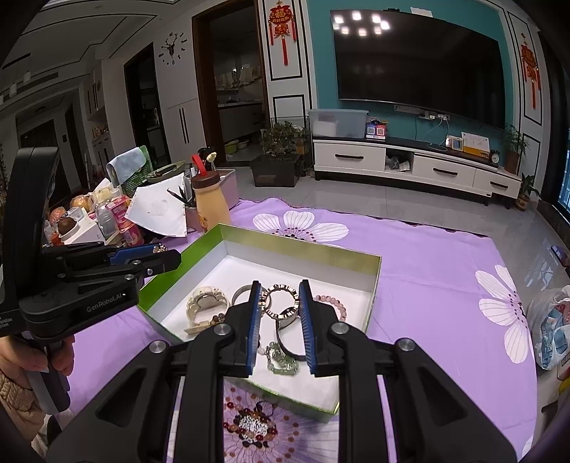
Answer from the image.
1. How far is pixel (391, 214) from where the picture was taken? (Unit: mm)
1351
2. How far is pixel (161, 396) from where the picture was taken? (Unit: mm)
47
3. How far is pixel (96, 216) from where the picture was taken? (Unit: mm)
467
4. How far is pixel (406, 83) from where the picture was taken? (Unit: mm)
1313
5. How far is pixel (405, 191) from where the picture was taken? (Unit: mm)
1608
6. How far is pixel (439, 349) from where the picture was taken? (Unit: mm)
202
